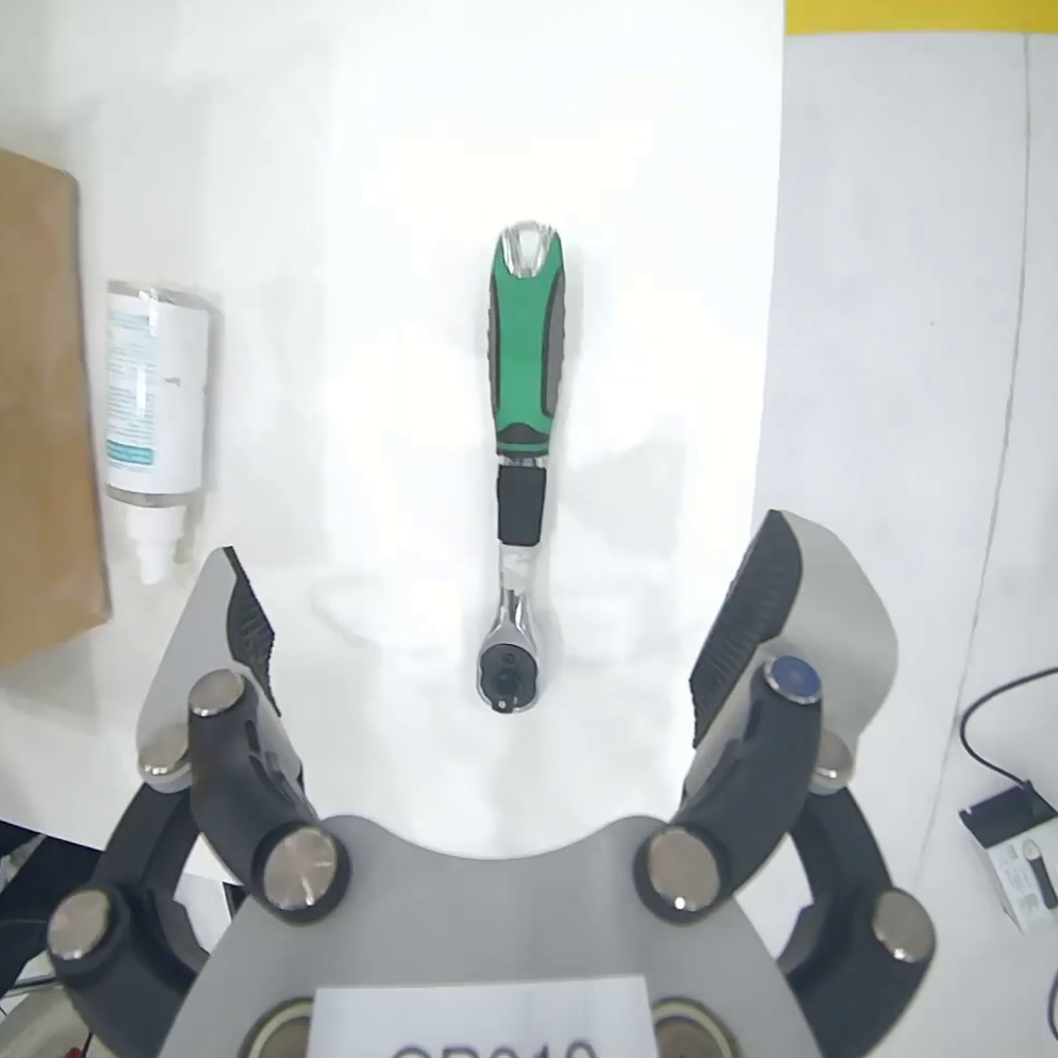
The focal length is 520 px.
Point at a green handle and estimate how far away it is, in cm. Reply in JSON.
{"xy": [529, 271], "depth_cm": 18.8}
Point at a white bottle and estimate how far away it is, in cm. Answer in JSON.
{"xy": [155, 330], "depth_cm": 21.1}
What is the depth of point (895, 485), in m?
0.832
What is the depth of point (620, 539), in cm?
22.9
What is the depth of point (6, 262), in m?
0.205
